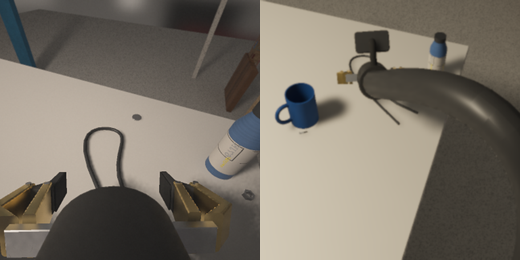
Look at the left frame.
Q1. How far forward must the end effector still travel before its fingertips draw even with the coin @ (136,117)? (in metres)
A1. That'd be 0.186m.

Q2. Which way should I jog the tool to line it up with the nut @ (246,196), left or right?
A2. For the nut @ (246,196), it's right.

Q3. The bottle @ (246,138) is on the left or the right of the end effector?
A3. For the bottle @ (246,138), it's right.

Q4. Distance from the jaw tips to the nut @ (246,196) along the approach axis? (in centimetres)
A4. Approximately 4.9cm.

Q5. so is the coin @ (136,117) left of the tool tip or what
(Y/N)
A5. N

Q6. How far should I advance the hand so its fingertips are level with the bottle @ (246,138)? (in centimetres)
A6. 2.7cm or so.

